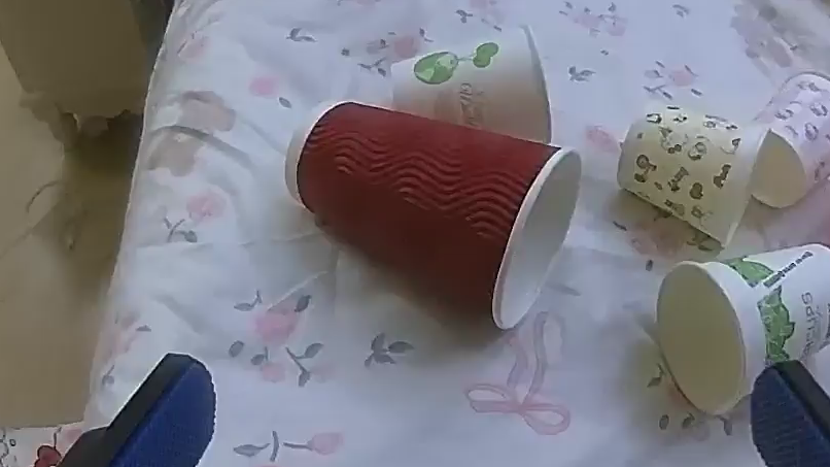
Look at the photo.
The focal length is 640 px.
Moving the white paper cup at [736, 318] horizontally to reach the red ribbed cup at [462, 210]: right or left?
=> left
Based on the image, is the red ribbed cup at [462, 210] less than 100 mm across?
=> Yes
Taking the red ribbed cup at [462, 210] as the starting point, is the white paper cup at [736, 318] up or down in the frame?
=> down
